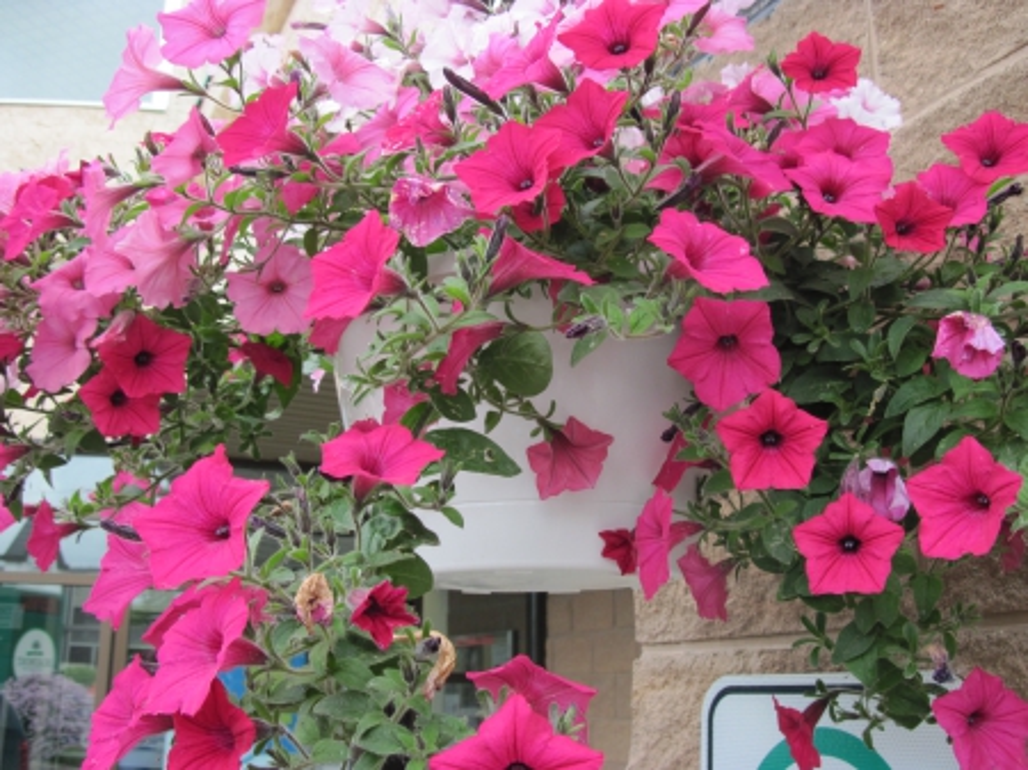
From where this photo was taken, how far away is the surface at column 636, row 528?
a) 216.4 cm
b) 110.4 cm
b

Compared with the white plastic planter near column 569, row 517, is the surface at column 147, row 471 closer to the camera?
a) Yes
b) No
b

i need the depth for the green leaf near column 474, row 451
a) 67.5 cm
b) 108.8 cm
b

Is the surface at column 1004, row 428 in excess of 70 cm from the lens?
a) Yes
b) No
a

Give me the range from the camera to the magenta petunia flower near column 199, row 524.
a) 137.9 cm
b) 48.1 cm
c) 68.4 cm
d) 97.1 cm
d

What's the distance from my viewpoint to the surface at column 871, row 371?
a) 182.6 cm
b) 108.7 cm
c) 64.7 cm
b

